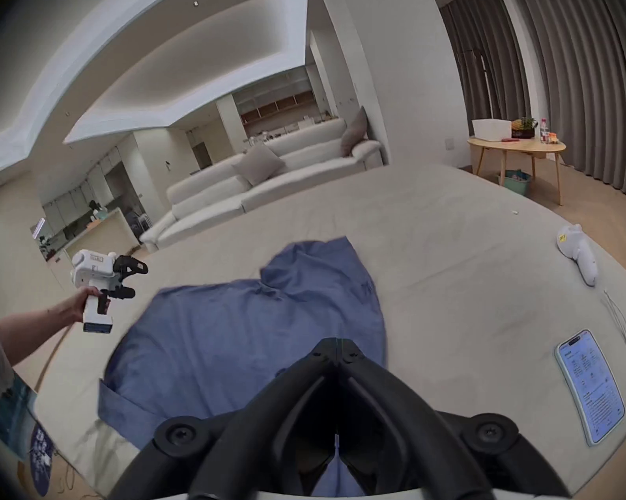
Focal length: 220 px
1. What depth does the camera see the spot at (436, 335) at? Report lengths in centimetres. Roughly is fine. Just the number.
25
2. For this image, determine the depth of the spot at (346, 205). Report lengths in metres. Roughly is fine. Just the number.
0.70
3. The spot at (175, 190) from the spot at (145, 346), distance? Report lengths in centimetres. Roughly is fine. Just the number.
264
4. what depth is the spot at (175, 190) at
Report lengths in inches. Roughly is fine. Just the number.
97
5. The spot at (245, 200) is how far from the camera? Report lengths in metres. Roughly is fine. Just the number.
1.98
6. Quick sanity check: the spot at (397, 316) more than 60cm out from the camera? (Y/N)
N.
